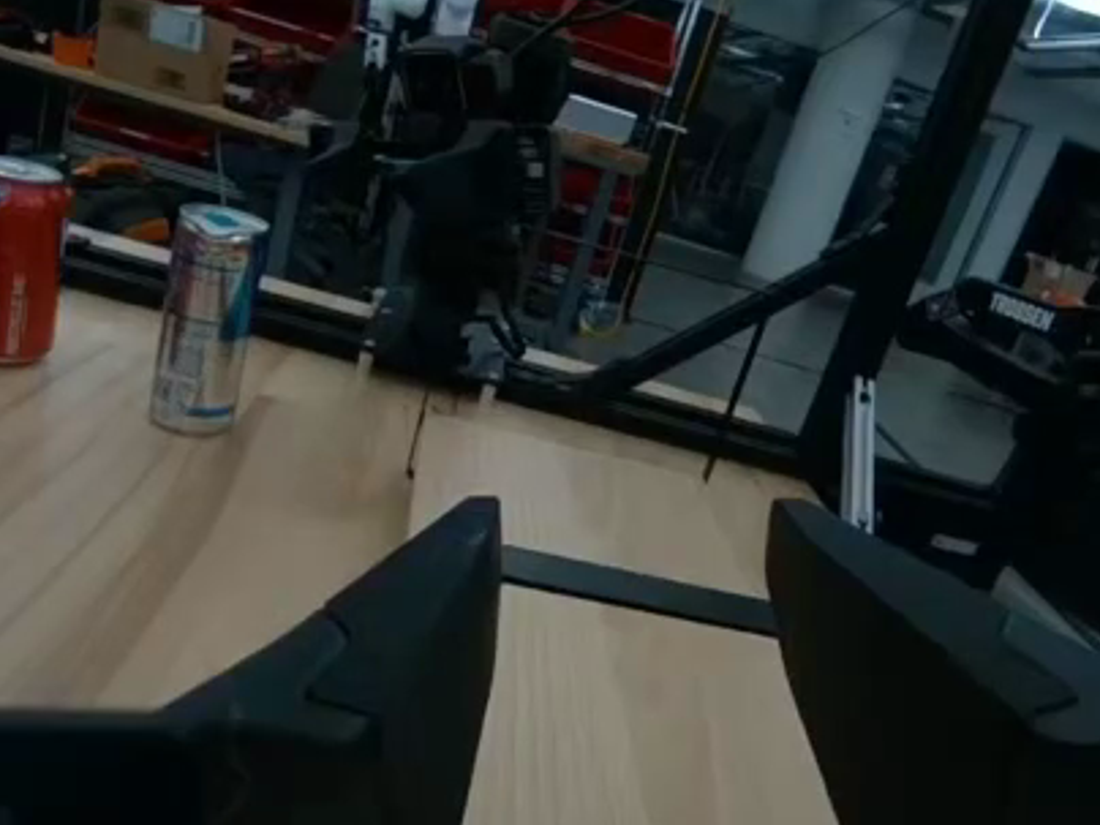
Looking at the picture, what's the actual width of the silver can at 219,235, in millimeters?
~50 mm
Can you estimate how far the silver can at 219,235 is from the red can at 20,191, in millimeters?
~131 mm
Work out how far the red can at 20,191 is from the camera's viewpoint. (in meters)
~0.529 m
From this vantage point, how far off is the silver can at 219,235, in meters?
~0.515 m
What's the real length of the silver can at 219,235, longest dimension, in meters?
~0.142 m
